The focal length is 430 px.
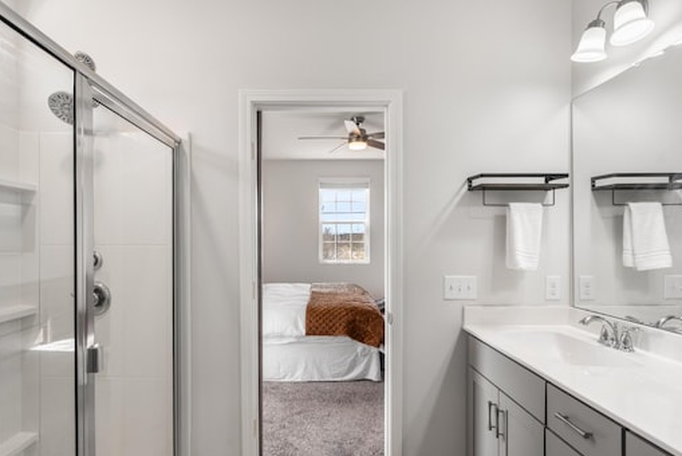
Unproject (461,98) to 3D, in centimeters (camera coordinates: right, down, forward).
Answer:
(61, -66, 227)

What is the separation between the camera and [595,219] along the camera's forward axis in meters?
2.12

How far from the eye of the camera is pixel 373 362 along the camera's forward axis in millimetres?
3906

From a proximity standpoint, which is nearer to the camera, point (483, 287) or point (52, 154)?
point (52, 154)

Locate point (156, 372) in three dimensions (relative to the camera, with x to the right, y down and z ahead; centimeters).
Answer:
(-83, 65, 185)

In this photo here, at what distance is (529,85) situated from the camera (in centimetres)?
229

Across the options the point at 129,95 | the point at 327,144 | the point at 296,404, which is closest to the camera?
the point at 129,95

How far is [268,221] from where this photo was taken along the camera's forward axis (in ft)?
21.8

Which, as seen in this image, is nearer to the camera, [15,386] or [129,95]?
[15,386]

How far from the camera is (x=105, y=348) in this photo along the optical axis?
1433mm

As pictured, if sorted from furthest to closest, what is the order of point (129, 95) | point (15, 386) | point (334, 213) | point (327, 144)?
point (334, 213) → point (327, 144) → point (129, 95) → point (15, 386)

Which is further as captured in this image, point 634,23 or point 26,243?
point 634,23

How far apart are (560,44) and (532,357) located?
1615 mm

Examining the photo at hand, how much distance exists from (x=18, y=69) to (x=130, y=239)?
2.52 ft

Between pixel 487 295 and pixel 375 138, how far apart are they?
263 cm

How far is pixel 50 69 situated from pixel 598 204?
2239mm

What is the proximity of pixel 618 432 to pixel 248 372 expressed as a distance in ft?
5.14

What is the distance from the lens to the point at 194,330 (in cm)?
215

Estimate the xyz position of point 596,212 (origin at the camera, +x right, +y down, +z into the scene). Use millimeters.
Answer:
(1197, -69, 2112)

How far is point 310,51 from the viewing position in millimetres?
2215

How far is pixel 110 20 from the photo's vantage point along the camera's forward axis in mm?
2145

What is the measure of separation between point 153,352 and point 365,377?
2473 mm

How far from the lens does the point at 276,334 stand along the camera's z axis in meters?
3.80
